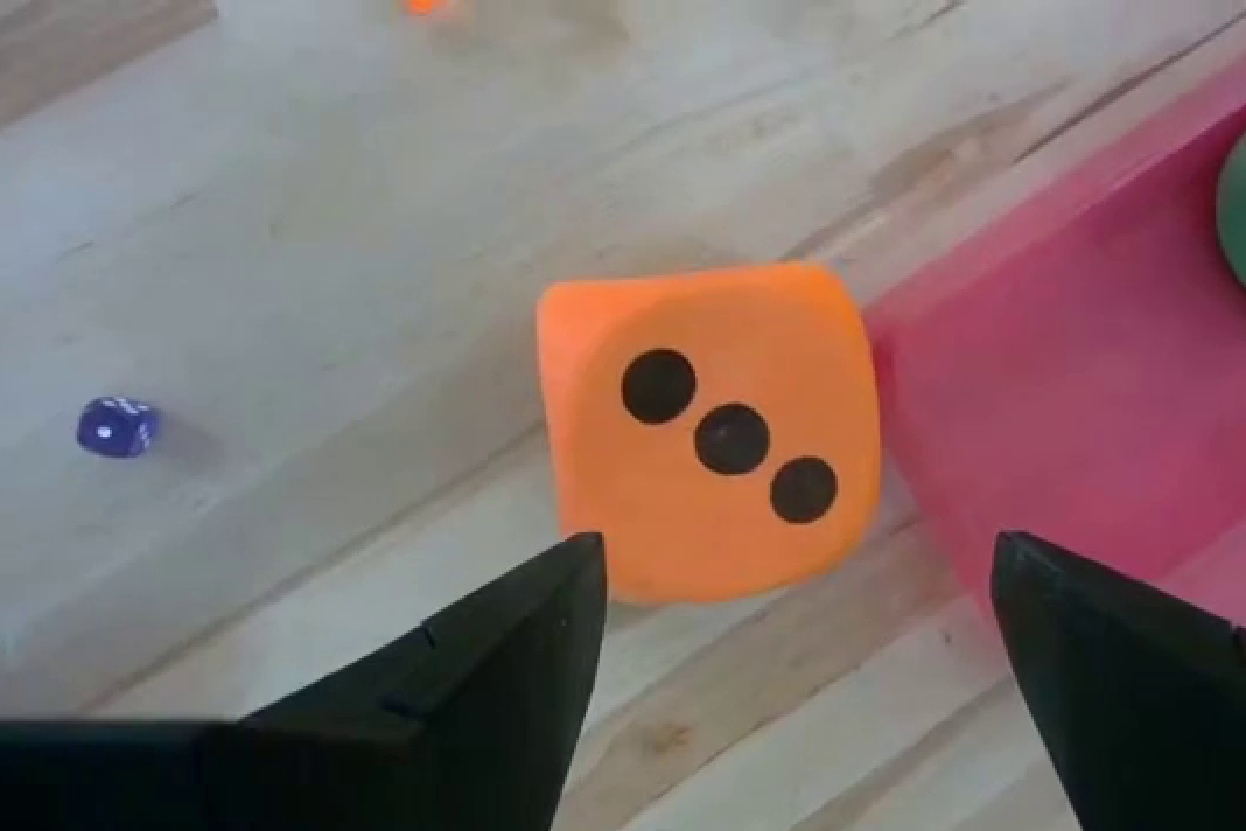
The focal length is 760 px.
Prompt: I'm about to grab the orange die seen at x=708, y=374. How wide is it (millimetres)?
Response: About 77 mm

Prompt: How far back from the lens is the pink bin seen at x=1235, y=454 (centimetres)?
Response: About 31.0 cm

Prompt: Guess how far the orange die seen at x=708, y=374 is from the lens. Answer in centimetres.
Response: About 17.4 cm

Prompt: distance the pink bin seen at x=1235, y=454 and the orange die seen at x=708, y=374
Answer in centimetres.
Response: About 25.3 cm

